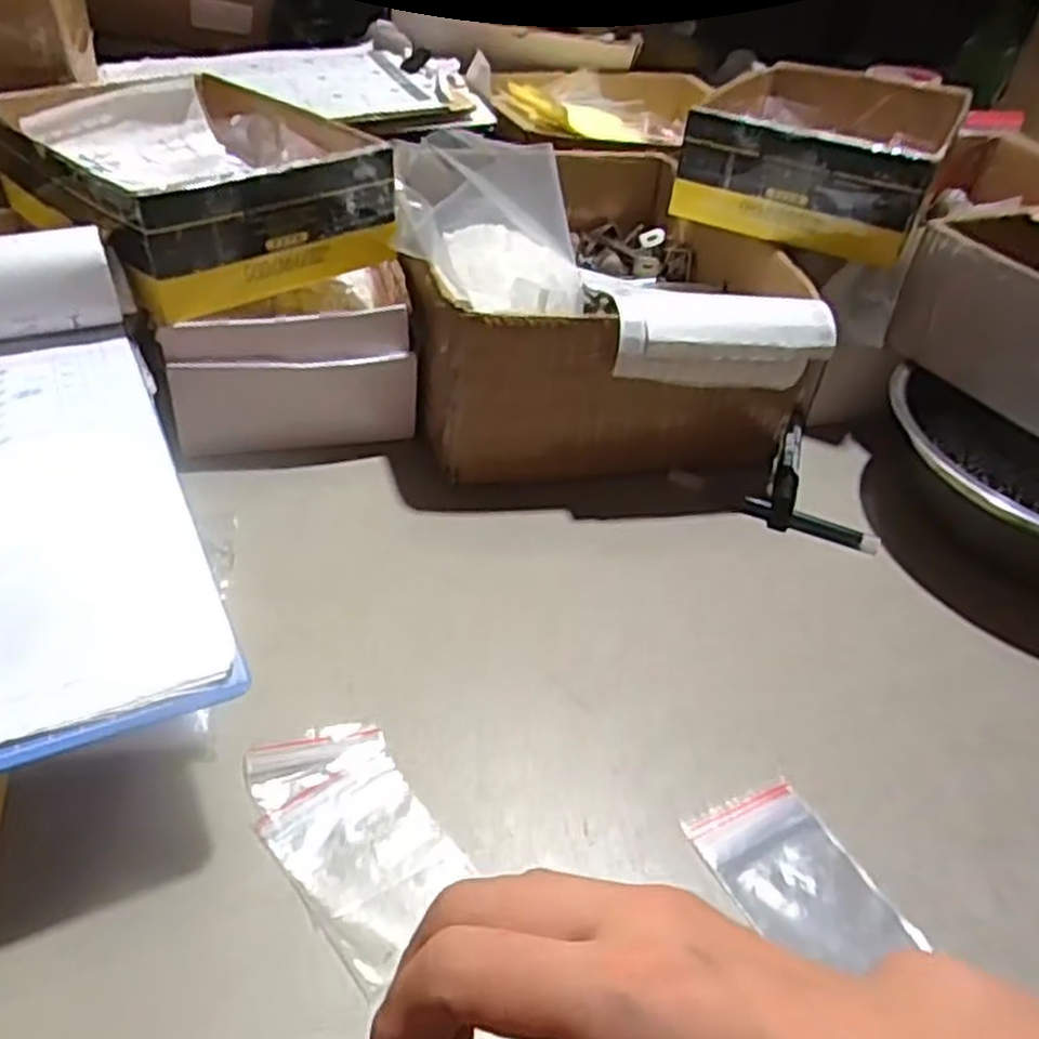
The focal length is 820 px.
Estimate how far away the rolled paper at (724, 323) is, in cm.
51.6
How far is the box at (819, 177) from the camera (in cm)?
70.3
